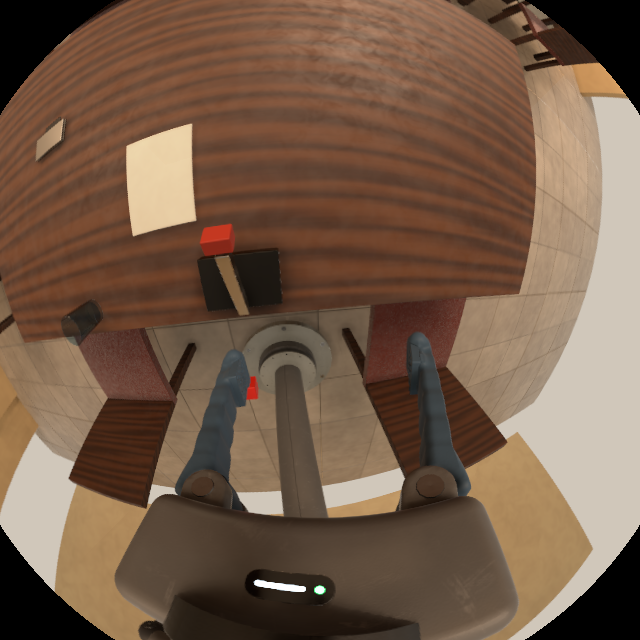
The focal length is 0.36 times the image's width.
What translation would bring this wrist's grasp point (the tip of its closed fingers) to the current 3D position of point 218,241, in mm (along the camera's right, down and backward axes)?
(-109, -112, -37)

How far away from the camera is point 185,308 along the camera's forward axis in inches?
14.52

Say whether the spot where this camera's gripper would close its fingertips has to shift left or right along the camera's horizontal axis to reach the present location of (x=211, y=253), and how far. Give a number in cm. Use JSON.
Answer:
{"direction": "left", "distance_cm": 12.2}

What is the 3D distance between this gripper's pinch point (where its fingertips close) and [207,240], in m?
0.169

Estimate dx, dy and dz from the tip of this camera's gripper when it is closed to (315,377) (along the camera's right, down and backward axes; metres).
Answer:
(-0.032, 0.332, -1.240)

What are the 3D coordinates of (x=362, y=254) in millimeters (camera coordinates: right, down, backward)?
(74, -113, -381)

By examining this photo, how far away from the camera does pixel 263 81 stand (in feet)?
0.691

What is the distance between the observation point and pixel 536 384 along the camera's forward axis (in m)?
2.623

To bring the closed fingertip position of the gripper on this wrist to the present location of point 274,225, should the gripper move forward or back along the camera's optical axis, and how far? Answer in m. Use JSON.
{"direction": "forward", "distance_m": 0.160}

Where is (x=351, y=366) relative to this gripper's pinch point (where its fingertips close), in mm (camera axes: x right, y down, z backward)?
(204, 277, -1310)

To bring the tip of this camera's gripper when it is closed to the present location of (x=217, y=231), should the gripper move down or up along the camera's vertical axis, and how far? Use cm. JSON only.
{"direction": "up", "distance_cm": 12.5}

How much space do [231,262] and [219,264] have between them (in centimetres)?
1.5

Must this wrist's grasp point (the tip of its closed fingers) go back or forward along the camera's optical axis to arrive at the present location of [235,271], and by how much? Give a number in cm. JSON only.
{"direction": "forward", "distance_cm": 9.8}

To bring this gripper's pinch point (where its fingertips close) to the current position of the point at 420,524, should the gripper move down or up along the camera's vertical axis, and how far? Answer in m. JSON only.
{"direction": "down", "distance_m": 0.017}

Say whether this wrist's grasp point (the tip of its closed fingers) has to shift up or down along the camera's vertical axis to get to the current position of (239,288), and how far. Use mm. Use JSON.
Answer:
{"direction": "up", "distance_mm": 74}

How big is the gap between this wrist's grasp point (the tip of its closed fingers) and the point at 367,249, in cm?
26.7

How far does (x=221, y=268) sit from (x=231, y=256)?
0.75 inches

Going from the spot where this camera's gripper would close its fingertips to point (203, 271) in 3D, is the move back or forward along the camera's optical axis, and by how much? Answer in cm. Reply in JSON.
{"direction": "forward", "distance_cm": 14.7}

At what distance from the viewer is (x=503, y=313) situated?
1.563 m

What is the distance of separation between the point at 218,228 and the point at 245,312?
162mm
